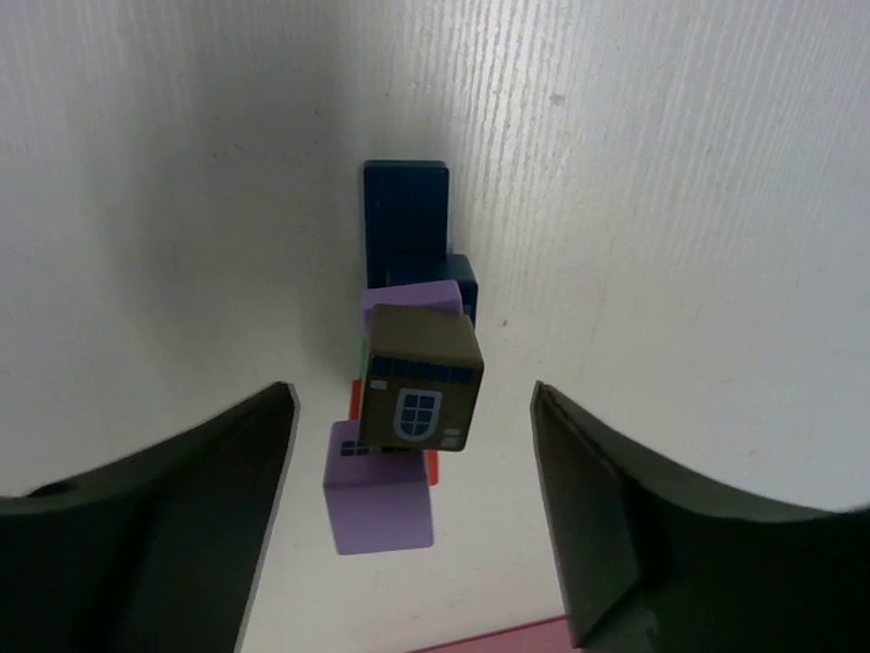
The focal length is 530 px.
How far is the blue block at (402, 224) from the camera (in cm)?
19.0
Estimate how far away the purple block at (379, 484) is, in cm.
14.7
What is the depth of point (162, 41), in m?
0.17
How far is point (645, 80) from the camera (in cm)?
18.7
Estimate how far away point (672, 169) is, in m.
0.20
